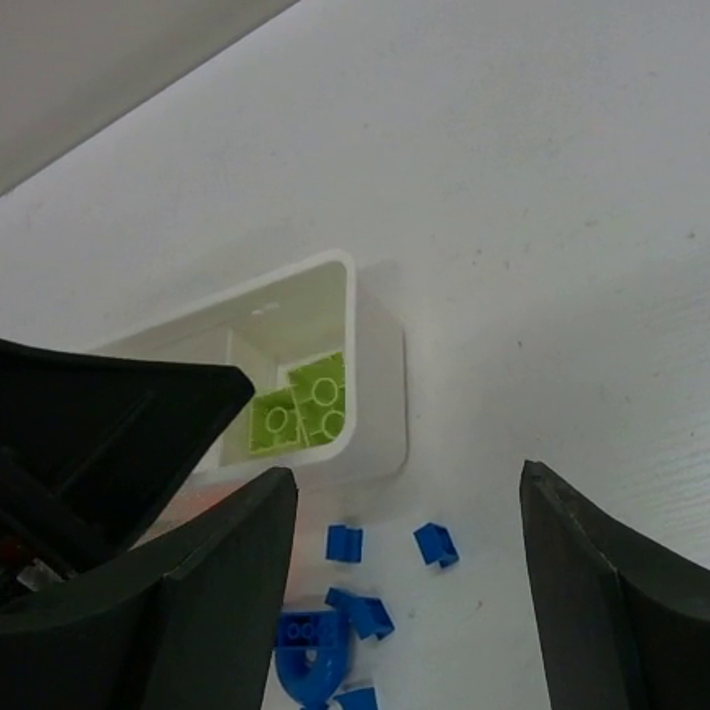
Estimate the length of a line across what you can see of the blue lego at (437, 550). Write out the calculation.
True size: about 2.0 cm
Opposite edges: (427, 523), (444, 567)
Size in pixels = sqrt((444 - 427)^2 + (567 - 523)^2) = 47 px
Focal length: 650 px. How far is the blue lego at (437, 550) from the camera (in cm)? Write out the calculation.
Depth = focal length * true size / size in pixels = 650 * 2.0 / 47 = 27.7 cm
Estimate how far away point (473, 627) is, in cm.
26.6
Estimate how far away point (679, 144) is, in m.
0.294
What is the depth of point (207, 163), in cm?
47.4
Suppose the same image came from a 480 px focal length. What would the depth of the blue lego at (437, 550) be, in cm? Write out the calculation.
Depth = focal length * true size / size in pixels = 480 * 2.0 / 47 = 20.4 cm
